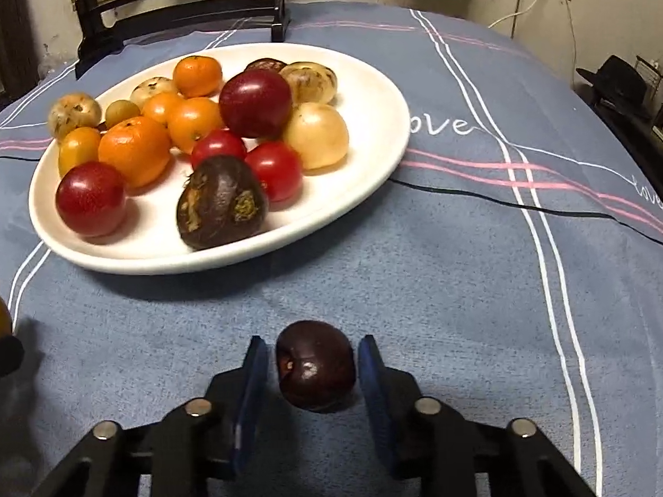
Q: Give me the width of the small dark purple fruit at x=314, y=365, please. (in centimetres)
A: 2.7 cm.
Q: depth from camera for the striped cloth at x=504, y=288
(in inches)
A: 5.5 in.
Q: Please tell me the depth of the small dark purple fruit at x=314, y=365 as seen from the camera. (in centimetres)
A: 10.4 cm.
